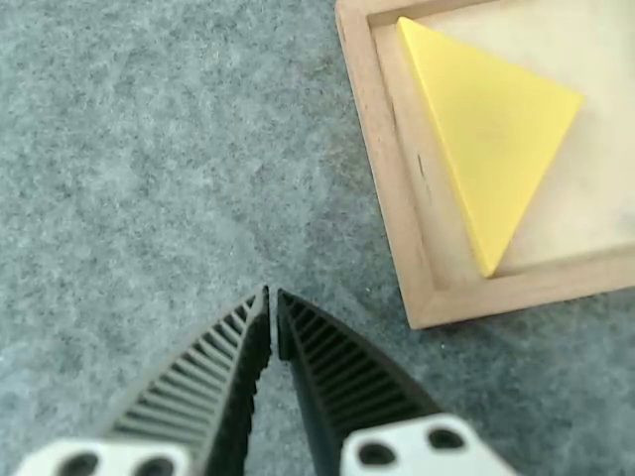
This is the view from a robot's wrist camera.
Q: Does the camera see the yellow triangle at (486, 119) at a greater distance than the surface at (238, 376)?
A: yes
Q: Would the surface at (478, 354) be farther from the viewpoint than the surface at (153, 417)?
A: yes
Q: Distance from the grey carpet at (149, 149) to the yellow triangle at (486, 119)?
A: about 4.4 in
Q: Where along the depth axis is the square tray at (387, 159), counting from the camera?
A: about 5.6 in
